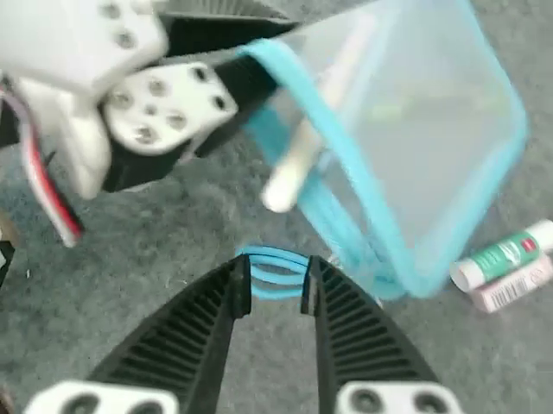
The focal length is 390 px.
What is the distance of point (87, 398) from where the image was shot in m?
0.071

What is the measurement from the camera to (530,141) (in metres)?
0.301

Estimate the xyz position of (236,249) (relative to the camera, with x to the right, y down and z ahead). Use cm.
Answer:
(-3.2, 2.8, 25.4)

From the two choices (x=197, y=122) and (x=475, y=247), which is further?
(x=475, y=247)

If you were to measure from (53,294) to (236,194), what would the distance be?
12.6 centimetres

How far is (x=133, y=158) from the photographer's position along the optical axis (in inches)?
4.27

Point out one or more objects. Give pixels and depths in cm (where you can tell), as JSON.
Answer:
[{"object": "white pen", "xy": [302, 155], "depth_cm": 15.9}, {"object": "glue stick", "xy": [505, 254], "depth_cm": 27.7}, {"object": "pouch", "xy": [432, 129]}, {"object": "eraser", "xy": [510, 289], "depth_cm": 27.9}]

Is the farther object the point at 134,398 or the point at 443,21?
the point at 443,21

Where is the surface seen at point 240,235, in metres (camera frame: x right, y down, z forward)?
(-0.029, 0.019, 0.255)

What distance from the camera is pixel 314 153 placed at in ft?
0.529

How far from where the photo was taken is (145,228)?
247mm

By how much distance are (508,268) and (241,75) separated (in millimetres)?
239

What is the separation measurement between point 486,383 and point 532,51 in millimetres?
266

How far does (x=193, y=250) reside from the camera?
0.822ft

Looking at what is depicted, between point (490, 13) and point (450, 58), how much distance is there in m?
0.088

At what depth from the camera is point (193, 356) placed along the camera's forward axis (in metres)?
0.087

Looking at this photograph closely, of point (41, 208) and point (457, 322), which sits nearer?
point (41, 208)

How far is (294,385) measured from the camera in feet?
0.836
